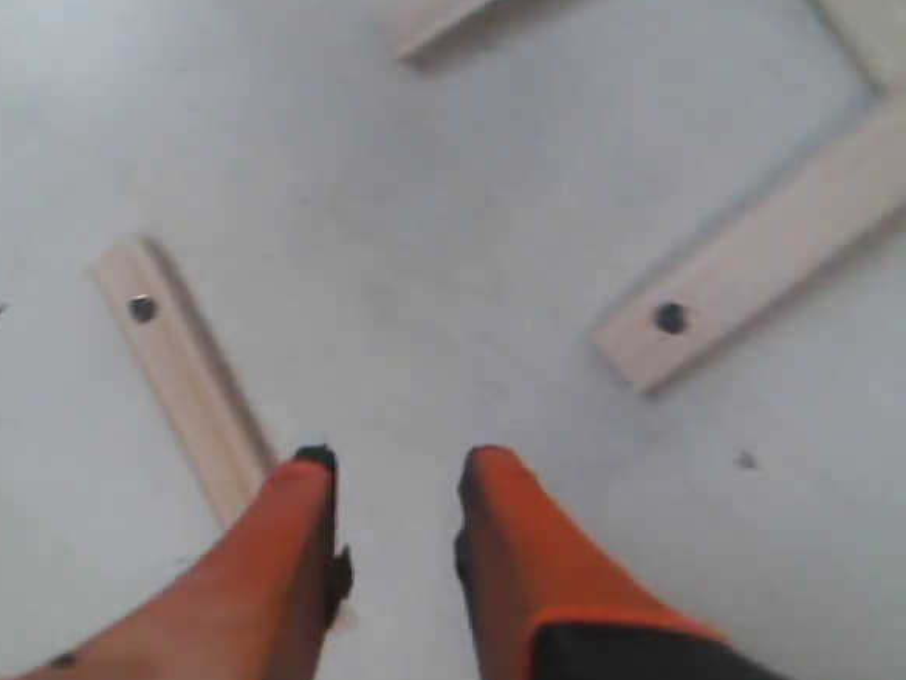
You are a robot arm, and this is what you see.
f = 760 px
For alignment with the loose stick at (180, 369), is a left correction of the hand required?
Answer: Yes.
Is the gripper going to be short of the loose stick at (180, 369) even after moving 2 in in the direction it points?
Answer: Yes.
